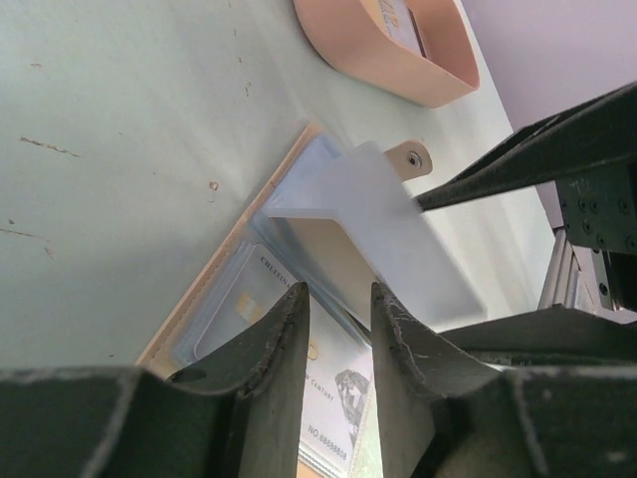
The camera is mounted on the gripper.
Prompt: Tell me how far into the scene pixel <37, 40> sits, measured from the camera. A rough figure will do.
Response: 140 millimeters

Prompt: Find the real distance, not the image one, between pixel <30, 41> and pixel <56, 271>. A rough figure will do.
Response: 74 millimeters

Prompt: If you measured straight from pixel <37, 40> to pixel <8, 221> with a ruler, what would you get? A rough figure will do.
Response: 61 millimeters

